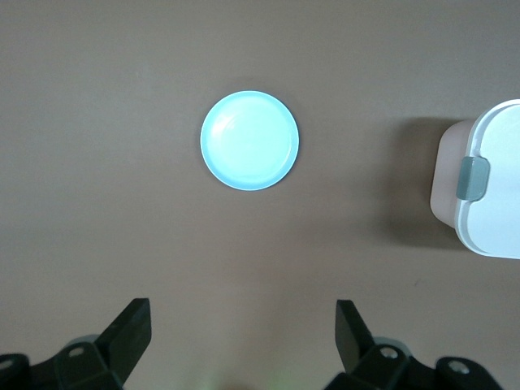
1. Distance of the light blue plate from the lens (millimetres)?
Approximately 606 mm.
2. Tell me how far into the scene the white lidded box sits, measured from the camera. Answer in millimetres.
Approximately 466 mm.
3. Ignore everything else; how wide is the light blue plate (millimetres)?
Approximately 187 mm.
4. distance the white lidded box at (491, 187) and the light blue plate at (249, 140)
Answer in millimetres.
Approximately 404 mm.
